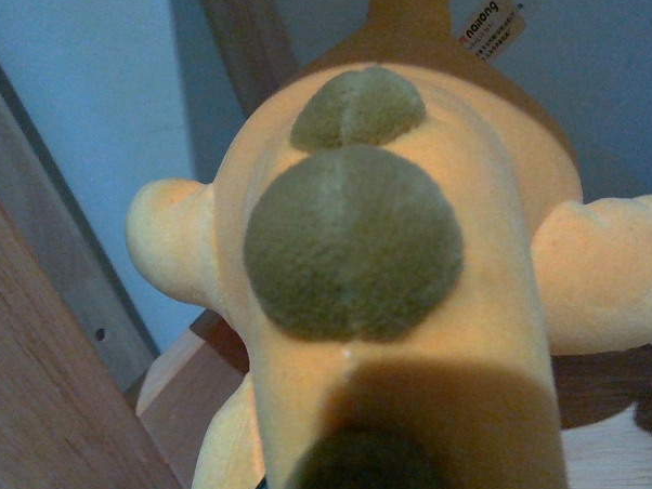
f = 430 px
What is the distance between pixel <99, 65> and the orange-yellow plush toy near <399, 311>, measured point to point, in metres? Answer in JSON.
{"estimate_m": 0.437}
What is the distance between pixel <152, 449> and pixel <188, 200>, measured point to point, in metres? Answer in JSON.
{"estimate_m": 0.094}
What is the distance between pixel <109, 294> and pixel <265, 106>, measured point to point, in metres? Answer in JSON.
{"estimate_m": 0.408}
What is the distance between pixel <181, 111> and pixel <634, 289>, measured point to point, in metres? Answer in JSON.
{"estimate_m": 0.388}
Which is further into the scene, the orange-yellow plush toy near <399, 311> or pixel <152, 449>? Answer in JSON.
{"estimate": "pixel <152, 449>"}
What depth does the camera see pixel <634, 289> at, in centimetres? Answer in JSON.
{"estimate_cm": 9.8}
